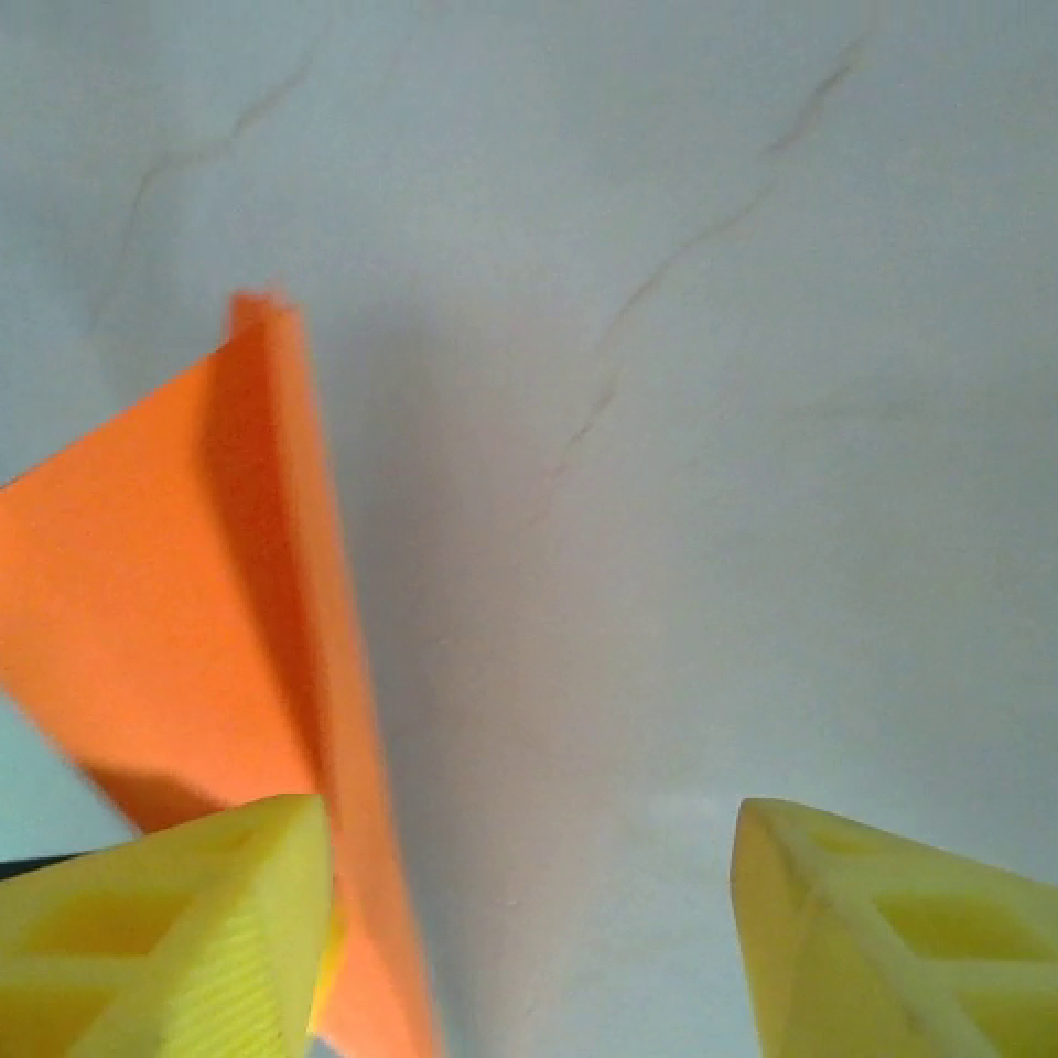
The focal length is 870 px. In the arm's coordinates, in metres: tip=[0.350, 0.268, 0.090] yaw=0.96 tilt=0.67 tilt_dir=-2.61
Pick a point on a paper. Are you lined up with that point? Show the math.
Paper: pixel (150, 574)
Where the gripper would land, going straight down: (781, 647)
Error right in the image: about -0.093 m
Error up in the image: about 0.011 m
Image right, in the arm's axes = (cos(yaw), sin(yaw)) = (cos(0.96), sin(0.96)) = (0.574, 0.819)
Image up, in the arm's axes = (-sin(yaw), cos(yaw)) = (-0.819, 0.574)
Move = error right * image right + error up * image up = -0.093 * (0.574, 0.819) + 0.011 * (-0.819, 0.574) = (-0.062, -0.070) m
Target = tip + move = (0.350, 0.268) + (-0.062, -0.070) = (0.288, 0.198) m
Length of the move = sqrt((-0.062)^2 + (-0.070)^2) = 0.094 m
Lined up (within 0.02 m)? 0.094 >= 0.02, so no
